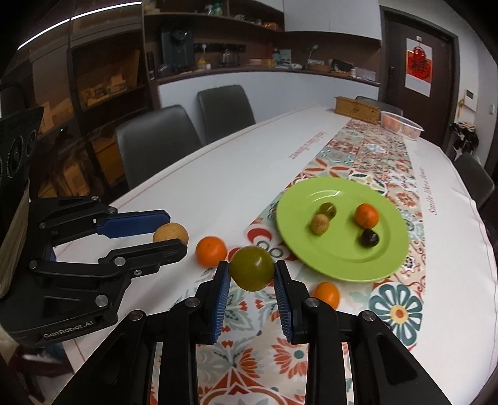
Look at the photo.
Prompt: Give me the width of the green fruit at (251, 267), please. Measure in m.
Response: I'd put it at 0.026m.

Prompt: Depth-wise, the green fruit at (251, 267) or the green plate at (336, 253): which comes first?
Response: The green fruit is closer to the camera.

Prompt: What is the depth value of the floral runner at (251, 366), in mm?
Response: 145mm.

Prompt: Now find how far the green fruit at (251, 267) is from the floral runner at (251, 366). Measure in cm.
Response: They're about 12.6cm apart.

